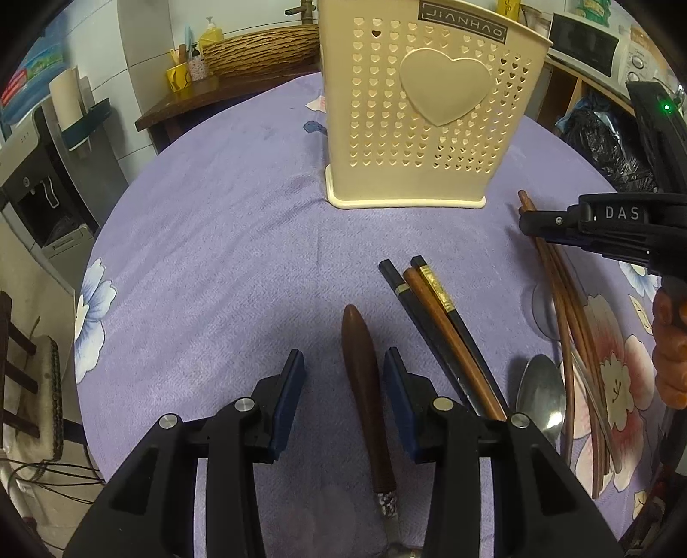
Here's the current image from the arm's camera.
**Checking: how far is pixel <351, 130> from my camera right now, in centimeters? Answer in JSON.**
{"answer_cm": 13}

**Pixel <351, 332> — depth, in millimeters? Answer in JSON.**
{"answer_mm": 129}

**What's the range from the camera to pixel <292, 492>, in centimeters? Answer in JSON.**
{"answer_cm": 9}

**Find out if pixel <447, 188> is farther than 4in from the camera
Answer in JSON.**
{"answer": true}

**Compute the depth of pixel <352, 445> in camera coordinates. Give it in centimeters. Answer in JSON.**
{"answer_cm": 10}

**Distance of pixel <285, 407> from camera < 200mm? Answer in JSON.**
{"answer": true}

